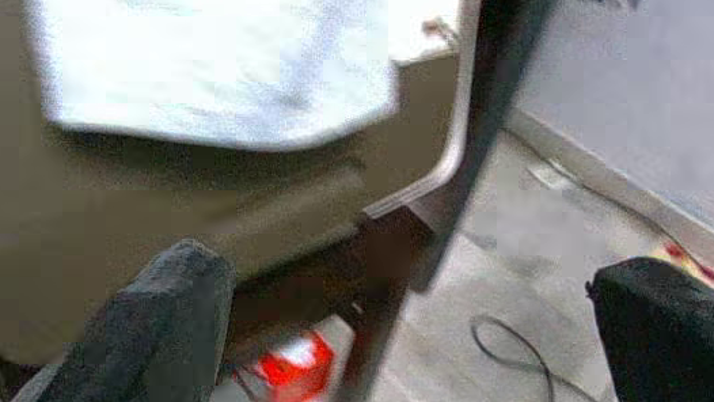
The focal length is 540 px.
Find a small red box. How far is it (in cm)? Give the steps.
Location: (292, 371)
Opposite edges: (252, 398), (329, 348)
Size in the image = sqrt((329 - 252)**2 + (398 - 348)**2) = 92 px
Actual size ~ 14.4 cm
Distance = focal length * actual size / size in the image = 540 * 14.4 / 92 = 84.5 cm
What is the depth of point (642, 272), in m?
0.091
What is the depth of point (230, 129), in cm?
25.1
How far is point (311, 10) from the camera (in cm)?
26.3
